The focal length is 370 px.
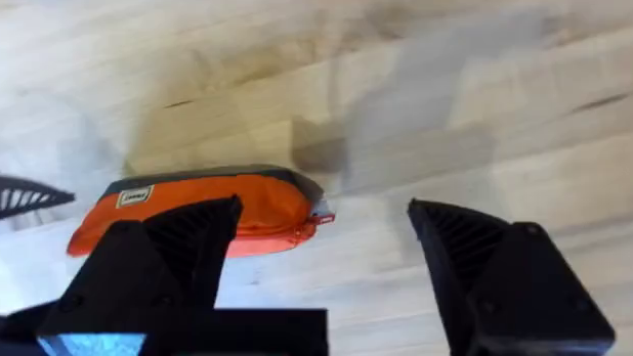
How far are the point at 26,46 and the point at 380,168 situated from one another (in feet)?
1.285

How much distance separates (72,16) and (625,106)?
1.773 ft

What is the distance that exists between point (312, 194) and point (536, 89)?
235 millimetres

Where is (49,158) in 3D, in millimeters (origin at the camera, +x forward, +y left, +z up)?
(423, 298, 22)

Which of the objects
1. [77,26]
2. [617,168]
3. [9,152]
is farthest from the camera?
[9,152]

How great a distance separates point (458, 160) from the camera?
0.366 metres

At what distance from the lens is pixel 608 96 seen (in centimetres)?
33.5

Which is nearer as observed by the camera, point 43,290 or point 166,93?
point 166,93

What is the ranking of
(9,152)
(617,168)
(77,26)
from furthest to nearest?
1. (9,152)
2. (77,26)
3. (617,168)

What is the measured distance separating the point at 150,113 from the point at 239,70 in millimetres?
108

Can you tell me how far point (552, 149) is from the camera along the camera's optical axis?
352mm

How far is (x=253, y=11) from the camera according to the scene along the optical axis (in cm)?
35.9

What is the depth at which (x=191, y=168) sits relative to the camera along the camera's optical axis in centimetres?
40.4

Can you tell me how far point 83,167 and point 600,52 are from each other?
1.737 ft

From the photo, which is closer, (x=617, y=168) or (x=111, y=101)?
(x=617, y=168)

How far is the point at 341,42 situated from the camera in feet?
1.165

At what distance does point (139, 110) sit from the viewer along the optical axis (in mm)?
397

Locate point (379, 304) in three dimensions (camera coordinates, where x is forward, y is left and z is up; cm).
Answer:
(41.1, -6.9, -13.9)

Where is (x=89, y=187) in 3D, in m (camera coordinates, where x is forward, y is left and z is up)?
(0.425, 0.255, -0.011)

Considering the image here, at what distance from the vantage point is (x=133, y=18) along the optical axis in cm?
37.5

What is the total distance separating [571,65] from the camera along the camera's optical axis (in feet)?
1.092

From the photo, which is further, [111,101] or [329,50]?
[111,101]

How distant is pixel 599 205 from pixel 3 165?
0.637 m
